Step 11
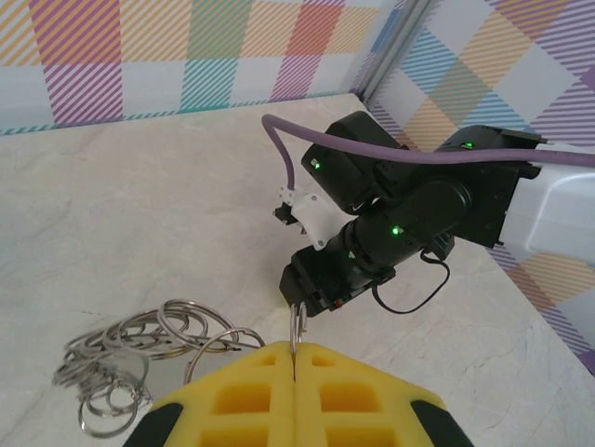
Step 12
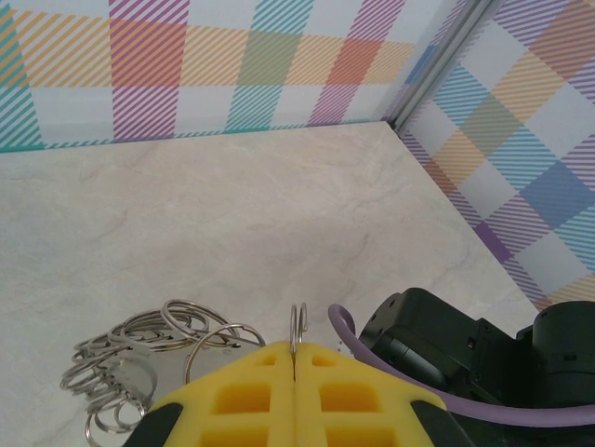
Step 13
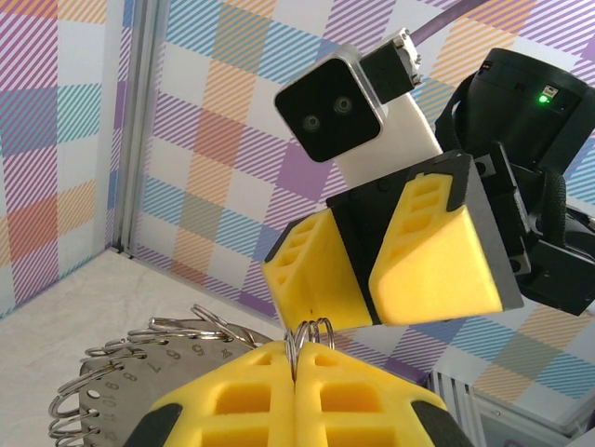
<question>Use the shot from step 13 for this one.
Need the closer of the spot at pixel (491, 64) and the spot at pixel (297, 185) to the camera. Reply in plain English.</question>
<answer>The nearer to the camera, of the spot at pixel (491, 64) and the spot at pixel (297, 185), is the spot at pixel (491, 64).</answer>
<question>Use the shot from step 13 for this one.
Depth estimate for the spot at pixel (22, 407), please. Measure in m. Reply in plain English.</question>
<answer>The depth of the spot at pixel (22, 407) is 0.467 m.</answer>
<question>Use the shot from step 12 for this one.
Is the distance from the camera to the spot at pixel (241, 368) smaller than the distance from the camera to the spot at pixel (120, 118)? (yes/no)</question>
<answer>Yes</answer>
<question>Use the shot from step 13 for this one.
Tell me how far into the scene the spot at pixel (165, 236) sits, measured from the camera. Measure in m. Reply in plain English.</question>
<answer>The spot at pixel (165, 236) has a depth from the camera of 0.812 m.</answer>
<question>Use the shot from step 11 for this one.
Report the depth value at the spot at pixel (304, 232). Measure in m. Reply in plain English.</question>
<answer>The spot at pixel (304, 232) has a depth from the camera of 0.398 m.</answer>
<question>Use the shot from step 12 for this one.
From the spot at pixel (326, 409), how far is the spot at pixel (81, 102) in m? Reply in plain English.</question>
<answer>The segment joining the spot at pixel (326, 409) and the spot at pixel (81, 102) has a length of 0.513 m.</answer>
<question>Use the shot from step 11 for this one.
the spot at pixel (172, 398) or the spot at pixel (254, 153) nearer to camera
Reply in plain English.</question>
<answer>Between the spot at pixel (172, 398) and the spot at pixel (254, 153), the one that comes first in depth is the spot at pixel (172, 398).</answer>
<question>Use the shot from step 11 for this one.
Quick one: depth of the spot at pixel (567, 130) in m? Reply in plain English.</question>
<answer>The spot at pixel (567, 130) is at a depth of 0.556 m.</answer>
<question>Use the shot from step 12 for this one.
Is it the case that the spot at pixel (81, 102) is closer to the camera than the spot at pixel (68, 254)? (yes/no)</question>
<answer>No</answer>
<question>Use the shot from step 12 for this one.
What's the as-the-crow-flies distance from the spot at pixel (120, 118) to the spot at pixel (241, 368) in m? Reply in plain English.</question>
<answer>Taking depth into account, the spot at pixel (120, 118) and the spot at pixel (241, 368) are 0.517 m apart.</answer>
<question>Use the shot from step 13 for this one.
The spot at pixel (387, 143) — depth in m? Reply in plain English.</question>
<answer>The spot at pixel (387, 143) has a depth from the camera of 0.177 m.</answer>
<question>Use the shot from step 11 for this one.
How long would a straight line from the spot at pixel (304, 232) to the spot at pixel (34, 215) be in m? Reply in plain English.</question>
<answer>The direct distance between the spot at pixel (304, 232) and the spot at pixel (34, 215) works out to 0.298 m.</answer>
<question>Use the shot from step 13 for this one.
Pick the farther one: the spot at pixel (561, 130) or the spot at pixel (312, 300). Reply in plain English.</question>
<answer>When the spot at pixel (561, 130) and the spot at pixel (312, 300) are compared by camera distance, the farther is the spot at pixel (561, 130).</answer>
